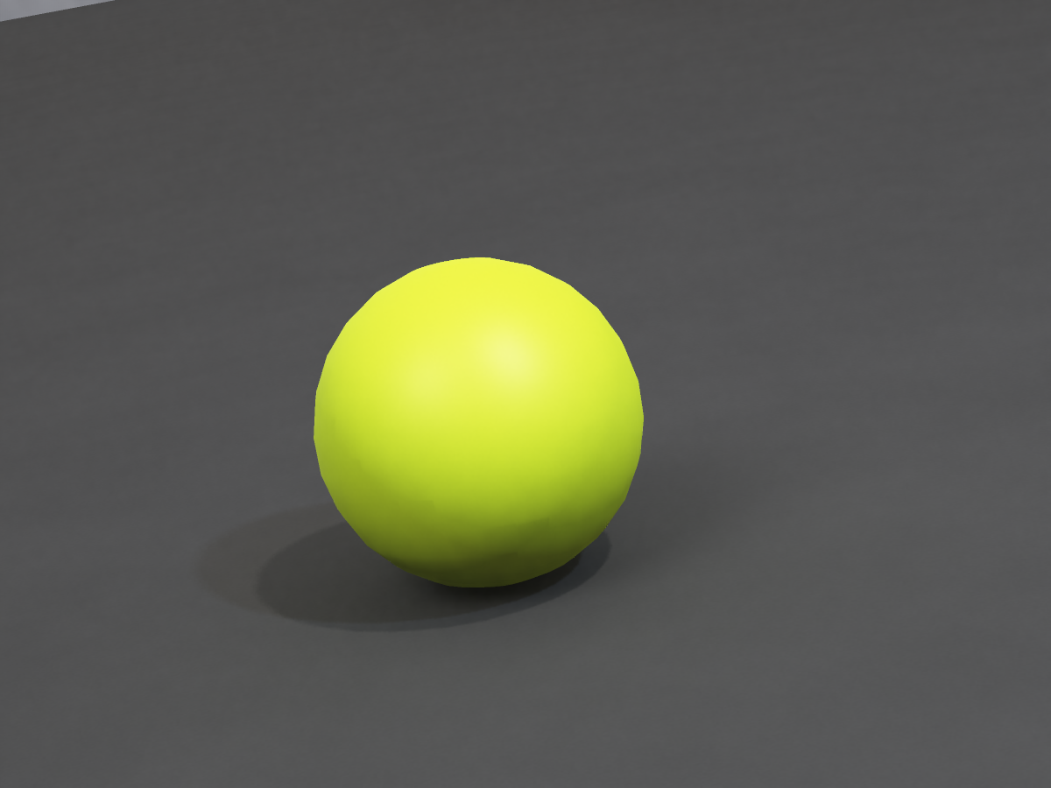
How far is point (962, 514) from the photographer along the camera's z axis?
1.284ft

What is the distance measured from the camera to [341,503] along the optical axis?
38.0 centimetres

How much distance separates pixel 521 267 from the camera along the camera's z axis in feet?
1.255

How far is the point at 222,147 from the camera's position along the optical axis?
1.153 m

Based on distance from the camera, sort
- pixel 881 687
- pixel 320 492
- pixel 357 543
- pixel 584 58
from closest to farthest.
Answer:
pixel 881 687 → pixel 357 543 → pixel 320 492 → pixel 584 58

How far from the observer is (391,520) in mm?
368

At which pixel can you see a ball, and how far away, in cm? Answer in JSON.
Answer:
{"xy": [478, 423], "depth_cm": 35.8}

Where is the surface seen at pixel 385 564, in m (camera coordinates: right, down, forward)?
(-0.030, 0.037, 0.418)

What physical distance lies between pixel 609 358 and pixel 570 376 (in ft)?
0.042

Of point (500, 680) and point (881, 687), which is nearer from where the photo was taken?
point (881, 687)

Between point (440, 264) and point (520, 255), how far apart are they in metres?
0.329

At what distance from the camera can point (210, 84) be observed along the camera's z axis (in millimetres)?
1553

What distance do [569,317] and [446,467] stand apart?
0.128 feet

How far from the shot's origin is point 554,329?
0.367 meters

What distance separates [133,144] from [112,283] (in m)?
0.479

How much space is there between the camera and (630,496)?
0.435 metres

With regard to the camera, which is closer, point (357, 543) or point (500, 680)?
point (500, 680)

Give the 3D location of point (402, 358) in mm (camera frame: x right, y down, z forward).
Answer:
(-23, -7, 363)
